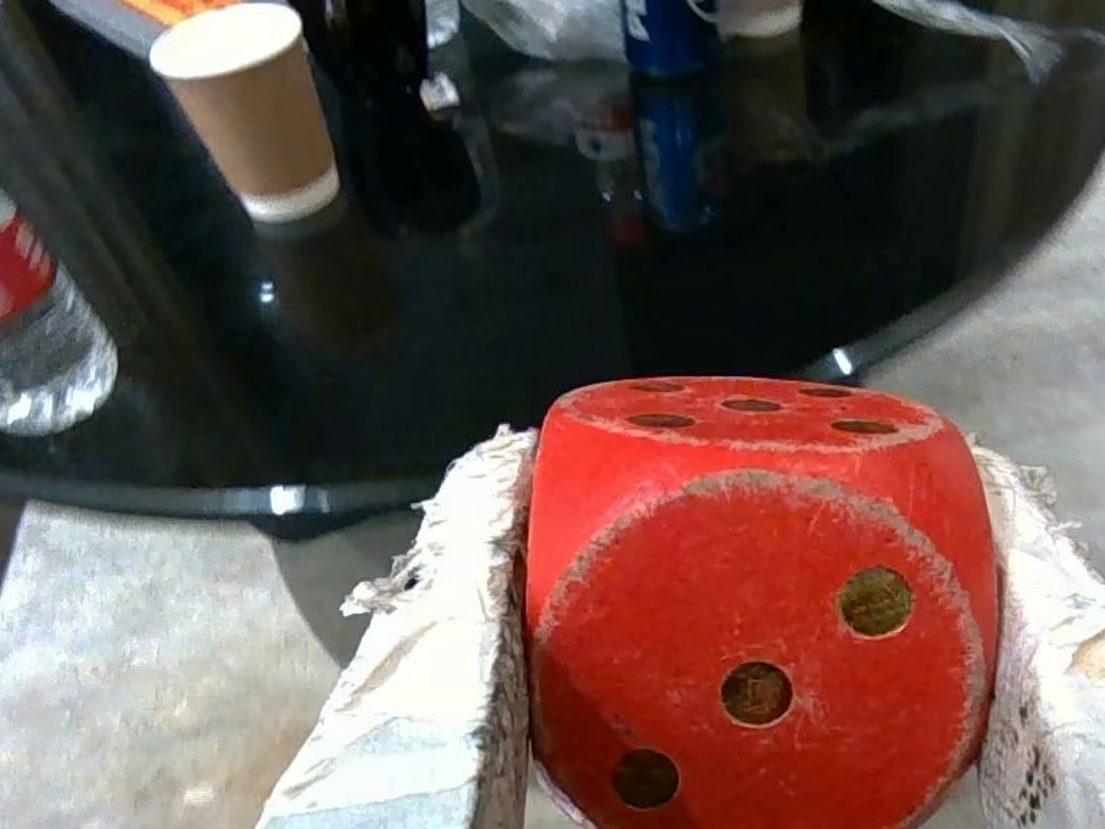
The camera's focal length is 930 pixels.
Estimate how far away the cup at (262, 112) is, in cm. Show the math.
Physical size ≈ 6.9 cm
Endpoints: (194, 129), (317, 99)
Size in the image = √((317 - 194)² + (129 - 99)²) = 127 px
Depth = focal length × physical size / size in the image = 930 × 6.9 / 127 = 50.5 cm
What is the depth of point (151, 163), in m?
0.62
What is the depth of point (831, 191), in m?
0.53
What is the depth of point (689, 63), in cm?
61.9
